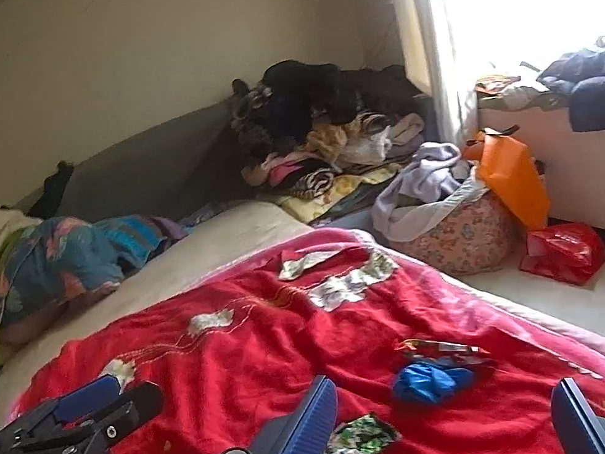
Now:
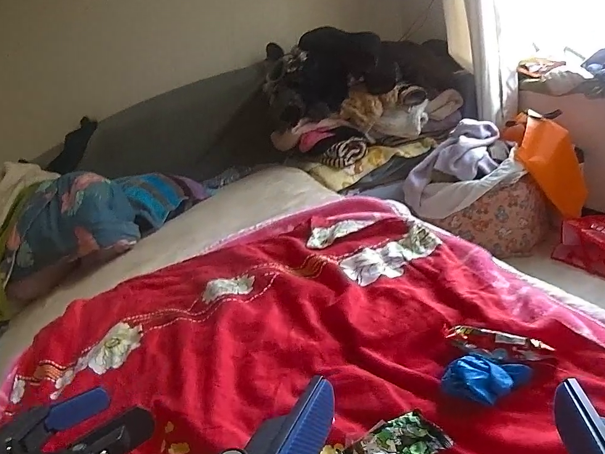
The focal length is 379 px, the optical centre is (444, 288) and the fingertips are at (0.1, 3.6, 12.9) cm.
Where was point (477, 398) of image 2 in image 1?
[422, 398]
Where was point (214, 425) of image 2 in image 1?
[205, 438]
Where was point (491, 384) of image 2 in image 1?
[434, 386]
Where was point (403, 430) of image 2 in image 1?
[361, 430]
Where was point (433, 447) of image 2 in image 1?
[385, 441]
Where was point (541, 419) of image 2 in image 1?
[483, 414]
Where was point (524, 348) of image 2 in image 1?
[465, 354]
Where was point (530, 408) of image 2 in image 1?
[472, 405]
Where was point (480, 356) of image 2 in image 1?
[426, 364]
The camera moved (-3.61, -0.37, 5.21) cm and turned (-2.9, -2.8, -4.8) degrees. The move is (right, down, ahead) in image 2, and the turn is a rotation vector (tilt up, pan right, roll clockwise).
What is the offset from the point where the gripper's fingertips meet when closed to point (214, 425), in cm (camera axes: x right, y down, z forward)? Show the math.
In image 1: (205, 438)
Lens distortion: too large to triangulate
Depth by eye ~ 26.9 cm
Right of the camera ~ -20.0 cm
Down from the camera ~ 11.8 cm
Offset = (right, down, depth) - fingertips = (-20.0, 11.8, 26.9) - (0.1, 3.6, 12.9) = (-20.1, 8.2, 14.0) cm
If I closed now, would that point be between the fingertips? no
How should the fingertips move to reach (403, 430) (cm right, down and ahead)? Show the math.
In image 1: (361, 430)
Lens distortion: too large to triangulate
Depth by eye ~ 26.6 cm
Right of the camera ~ -3.0 cm
Down from the camera ~ 10.5 cm
Offset = (right, down, depth) - fingertips = (-3.0, 10.5, 26.6) - (0.1, 3.6, 12.9) = (-3.1, 6.9, 13.7) cm
If I closed now, would that point be between the fingertips? no
